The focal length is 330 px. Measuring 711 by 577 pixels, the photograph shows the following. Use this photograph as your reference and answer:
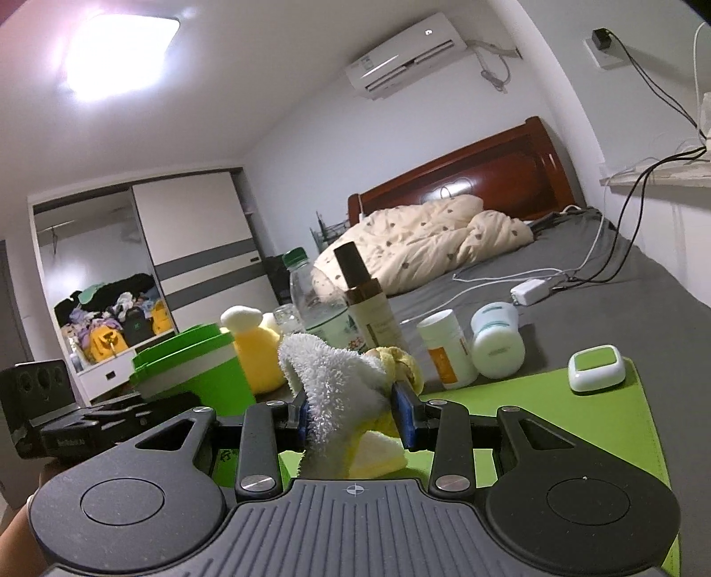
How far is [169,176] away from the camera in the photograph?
89.22 inches

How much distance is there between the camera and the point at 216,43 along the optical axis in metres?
1.222

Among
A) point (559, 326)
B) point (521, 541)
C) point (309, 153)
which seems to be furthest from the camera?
point (309, 153)

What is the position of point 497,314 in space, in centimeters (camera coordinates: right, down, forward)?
(16.8, 0.9, 36.7)

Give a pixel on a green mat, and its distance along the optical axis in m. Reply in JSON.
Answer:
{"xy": [556, 413], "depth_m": 0.217}

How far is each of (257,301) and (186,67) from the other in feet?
6.350

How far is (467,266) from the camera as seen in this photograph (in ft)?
3.500

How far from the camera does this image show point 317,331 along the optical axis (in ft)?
1.336

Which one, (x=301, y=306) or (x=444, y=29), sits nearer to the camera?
(x=301, y=306)

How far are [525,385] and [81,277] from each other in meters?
2.740

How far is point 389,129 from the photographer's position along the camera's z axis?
2.044m

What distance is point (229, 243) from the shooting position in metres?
2.657

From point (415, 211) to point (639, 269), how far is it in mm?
1137

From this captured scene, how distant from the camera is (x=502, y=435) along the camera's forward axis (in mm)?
76

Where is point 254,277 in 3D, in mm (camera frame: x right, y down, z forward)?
(-877, -250, 2791)

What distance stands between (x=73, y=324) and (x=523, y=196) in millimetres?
2986

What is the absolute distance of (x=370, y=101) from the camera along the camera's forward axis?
6.654 ft

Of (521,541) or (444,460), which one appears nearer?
(521,541)
